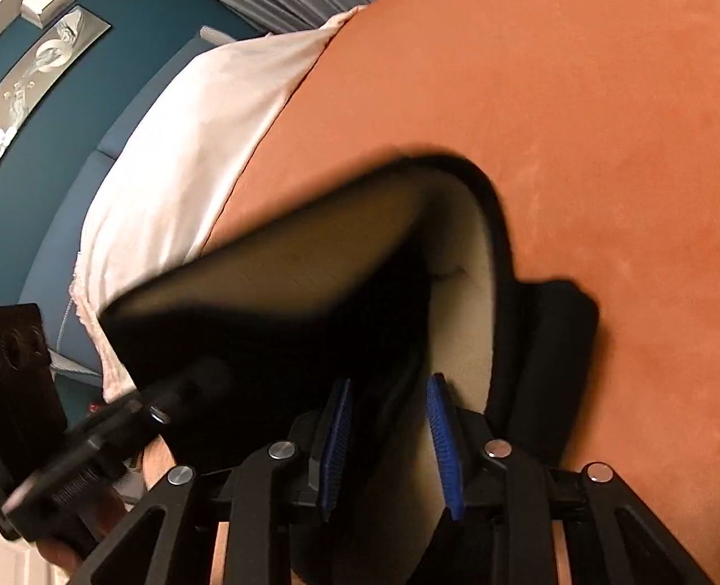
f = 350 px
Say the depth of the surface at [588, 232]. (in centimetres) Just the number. 12.5
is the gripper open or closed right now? it's open, with a gap between the two jaws.
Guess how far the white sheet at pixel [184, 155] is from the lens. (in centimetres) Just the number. 75.6
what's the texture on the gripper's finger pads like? blue and finely ridged
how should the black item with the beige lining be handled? pinch it gently by an edge and lift slowly, since it looks soft and floppy.
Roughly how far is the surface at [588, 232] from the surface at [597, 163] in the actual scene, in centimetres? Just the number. 4.2
